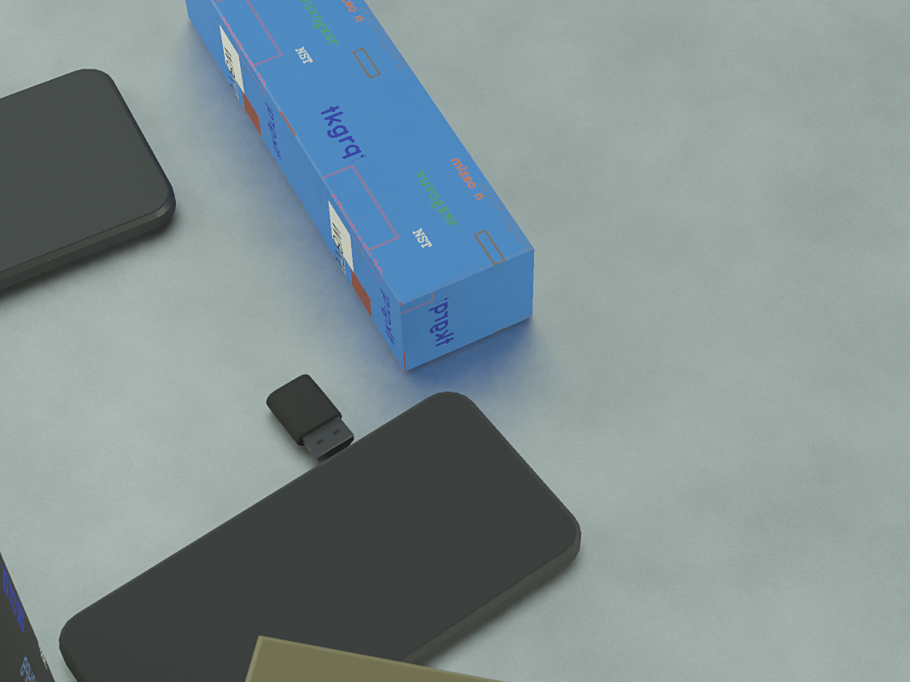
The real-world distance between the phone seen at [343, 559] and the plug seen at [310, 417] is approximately 5 centimetres.
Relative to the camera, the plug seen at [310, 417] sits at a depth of 62 centimetres.
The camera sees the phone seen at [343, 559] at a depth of 59 centimetres.
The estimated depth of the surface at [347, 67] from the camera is 67 centimetres.
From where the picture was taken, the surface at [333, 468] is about 61 centimetres away.
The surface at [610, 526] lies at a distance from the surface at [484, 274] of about 9 centimetres.
